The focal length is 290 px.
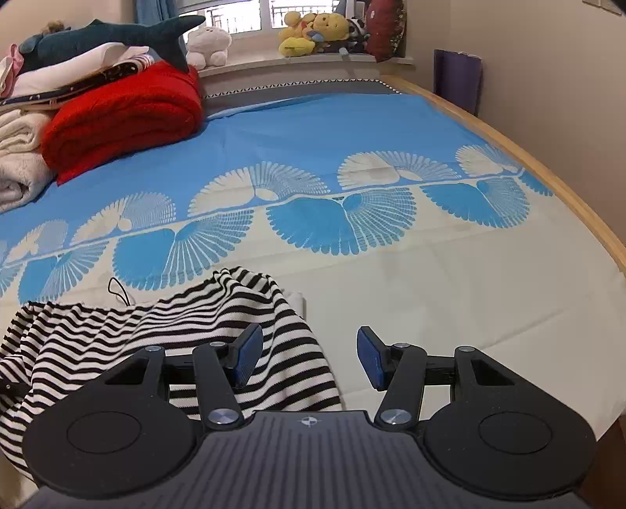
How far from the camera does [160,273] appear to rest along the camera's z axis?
16.39 inches

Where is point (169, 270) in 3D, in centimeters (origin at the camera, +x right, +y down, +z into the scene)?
(-22.3, 1.2, 42.2)

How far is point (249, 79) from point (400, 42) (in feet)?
2.474

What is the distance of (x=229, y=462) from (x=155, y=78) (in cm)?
101.2

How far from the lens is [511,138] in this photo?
93.5 centimetres

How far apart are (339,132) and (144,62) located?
71.6cm

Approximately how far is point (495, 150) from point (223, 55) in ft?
3.937

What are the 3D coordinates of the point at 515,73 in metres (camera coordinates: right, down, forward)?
(0.804, -0.747, 0.764)

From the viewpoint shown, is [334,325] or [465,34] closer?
[334,325]

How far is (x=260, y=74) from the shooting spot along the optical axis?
111.4 centimetres

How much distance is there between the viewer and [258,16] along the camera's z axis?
1523 millimetres

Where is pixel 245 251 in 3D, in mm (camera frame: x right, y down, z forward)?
(-101, -17, 439)

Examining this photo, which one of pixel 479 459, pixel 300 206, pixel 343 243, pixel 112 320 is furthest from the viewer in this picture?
pixel 300 206

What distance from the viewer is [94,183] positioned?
2.202 ft

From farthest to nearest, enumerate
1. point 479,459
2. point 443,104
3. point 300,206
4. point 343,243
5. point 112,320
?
1. point 443,104
2. point 300,206
3. point 343,243
4. point 112,320
5. point 479,459

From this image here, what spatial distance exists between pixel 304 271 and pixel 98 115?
80.2 centimetres

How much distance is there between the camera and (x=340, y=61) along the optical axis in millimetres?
1140

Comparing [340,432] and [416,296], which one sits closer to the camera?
[340,432]

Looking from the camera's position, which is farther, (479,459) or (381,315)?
(381,315)

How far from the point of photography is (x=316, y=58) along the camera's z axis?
1.115 metres

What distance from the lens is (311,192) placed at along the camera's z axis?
0.541 m

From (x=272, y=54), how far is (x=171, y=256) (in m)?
1.242

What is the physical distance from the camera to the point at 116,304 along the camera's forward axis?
0.376m
